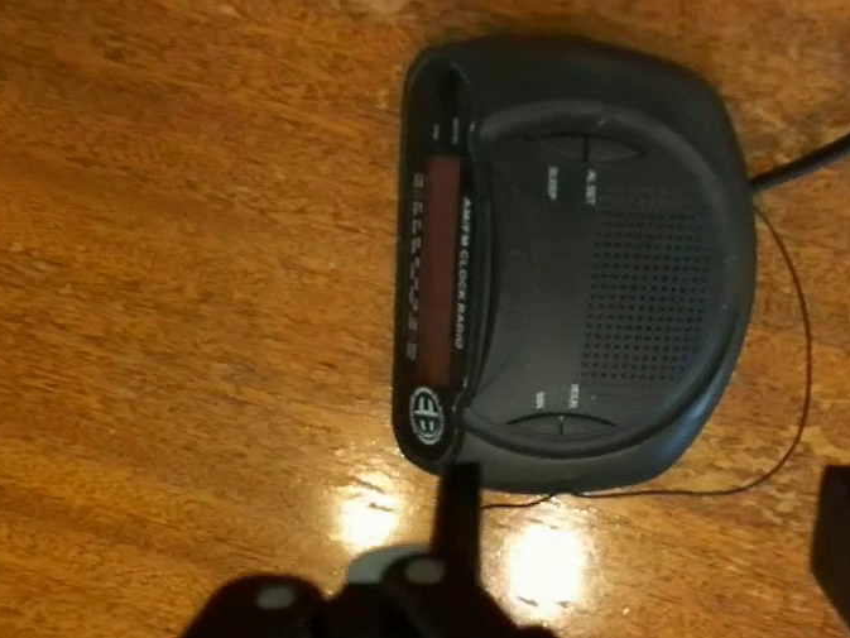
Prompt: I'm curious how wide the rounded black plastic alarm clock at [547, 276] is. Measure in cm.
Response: 11.0

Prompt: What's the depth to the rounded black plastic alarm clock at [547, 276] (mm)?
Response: 264

